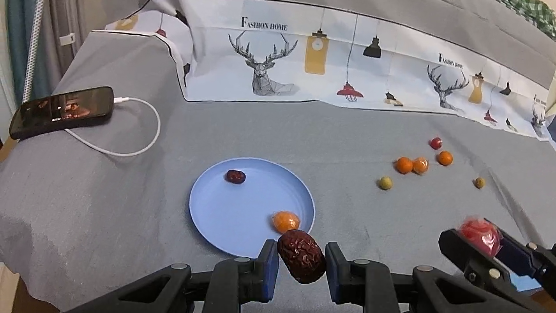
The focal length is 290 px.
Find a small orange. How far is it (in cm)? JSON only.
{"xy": [286, 221], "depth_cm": 42.4}
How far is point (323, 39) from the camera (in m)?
0.73
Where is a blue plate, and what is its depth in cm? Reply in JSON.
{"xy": [217, 206], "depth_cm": 43.9}
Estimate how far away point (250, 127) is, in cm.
60.4
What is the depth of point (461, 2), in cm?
69.9
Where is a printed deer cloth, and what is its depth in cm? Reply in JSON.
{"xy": [351, 73], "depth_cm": 79.5}
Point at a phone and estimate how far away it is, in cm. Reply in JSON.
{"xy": [62, 111], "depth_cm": 27.2}
